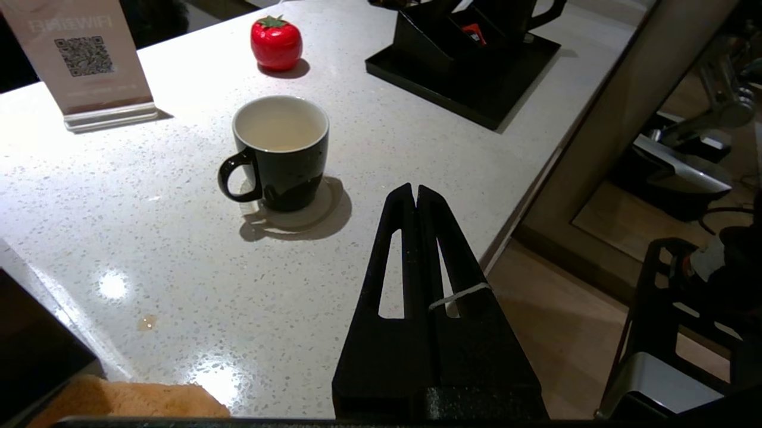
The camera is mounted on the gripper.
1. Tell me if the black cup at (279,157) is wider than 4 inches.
No.
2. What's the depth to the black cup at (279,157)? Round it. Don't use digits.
Fourteen inches.
